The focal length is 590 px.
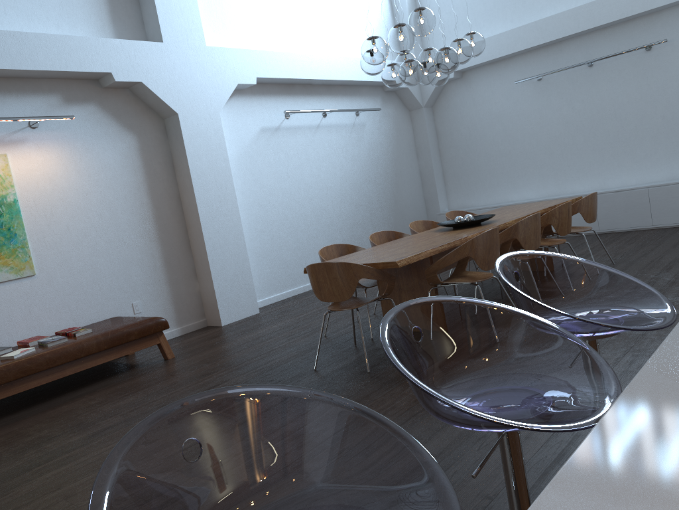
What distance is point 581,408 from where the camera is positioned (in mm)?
1200

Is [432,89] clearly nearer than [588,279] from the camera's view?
No

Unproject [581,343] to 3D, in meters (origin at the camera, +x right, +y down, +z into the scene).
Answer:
(0.58, 0.21, 1.40)

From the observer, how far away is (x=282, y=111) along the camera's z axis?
8432 millimetres

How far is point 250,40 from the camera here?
8.08 metres

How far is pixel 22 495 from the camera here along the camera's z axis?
3.23 metres

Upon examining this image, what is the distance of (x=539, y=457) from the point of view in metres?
2.62

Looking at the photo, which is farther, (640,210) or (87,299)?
(640,210)

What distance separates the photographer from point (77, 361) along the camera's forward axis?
17.1 feet

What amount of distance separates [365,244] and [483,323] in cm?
812

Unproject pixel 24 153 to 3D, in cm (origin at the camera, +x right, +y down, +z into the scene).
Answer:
(-312, -100, 581)

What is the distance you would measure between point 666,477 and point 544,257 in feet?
4.20

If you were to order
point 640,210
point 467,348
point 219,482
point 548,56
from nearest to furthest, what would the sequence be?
point 219,482 → point 467,348 → point 640,210 → point 548,56

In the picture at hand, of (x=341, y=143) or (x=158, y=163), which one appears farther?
(x=341, y=143)

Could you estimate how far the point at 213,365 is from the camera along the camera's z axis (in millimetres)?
5279

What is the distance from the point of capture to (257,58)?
7752mm

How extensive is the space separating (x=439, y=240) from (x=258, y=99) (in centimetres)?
414

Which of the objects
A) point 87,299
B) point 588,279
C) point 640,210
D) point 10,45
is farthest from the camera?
point 640,210

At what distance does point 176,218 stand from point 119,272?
0.96m

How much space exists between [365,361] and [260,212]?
3.95 meters

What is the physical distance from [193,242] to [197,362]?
6.67ft

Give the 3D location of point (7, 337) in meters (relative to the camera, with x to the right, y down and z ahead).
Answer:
(-3.16, 0.79, 5.59)

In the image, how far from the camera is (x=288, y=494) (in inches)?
40.5
